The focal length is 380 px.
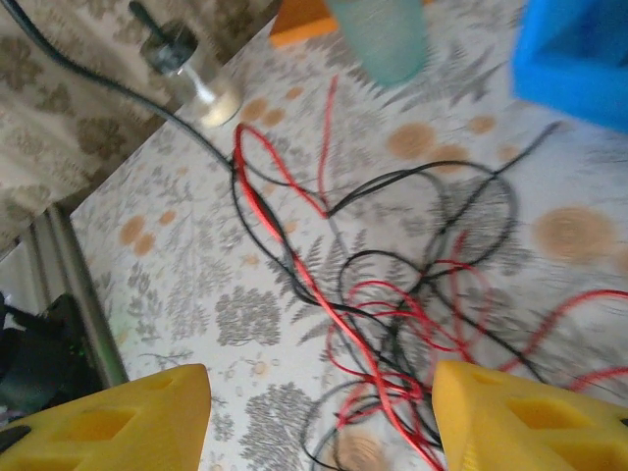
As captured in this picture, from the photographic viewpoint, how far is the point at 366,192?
0.32m

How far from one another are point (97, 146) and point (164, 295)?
0.34 metres

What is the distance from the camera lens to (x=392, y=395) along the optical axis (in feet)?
0.76

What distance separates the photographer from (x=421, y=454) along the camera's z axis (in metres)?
0.21

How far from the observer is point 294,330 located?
0.945 ft

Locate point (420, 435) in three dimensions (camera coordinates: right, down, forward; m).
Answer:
(0.059, 0.113, 0.216)

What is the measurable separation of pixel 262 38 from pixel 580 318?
518 mm

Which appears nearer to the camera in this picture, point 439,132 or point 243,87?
point 439,132

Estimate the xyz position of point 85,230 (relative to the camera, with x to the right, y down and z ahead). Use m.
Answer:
(-0.301, -0.007, 0.495)

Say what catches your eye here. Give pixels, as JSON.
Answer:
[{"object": "cables", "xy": [328, 309]}]

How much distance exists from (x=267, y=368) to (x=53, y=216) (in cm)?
46.1

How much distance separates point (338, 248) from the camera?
30.8 centimetres

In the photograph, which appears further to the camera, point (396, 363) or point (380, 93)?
point (380, 93)

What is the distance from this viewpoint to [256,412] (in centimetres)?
26.8

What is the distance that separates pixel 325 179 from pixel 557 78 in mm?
189

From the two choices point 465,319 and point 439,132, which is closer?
point 465,319

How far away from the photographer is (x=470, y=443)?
2.92 inches

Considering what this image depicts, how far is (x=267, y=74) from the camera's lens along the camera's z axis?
0.49 metres
